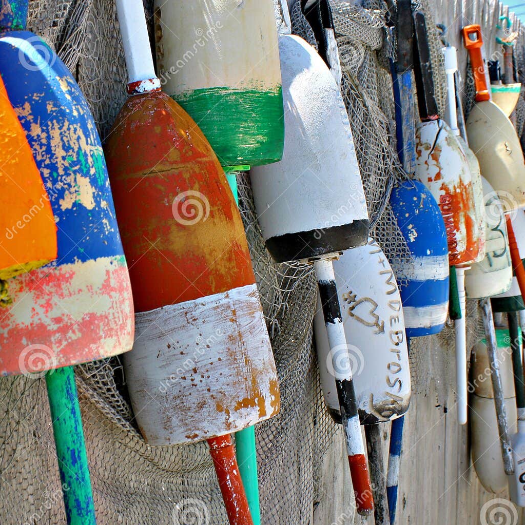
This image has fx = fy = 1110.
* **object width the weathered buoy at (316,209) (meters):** 0.1
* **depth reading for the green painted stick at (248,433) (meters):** 1.1
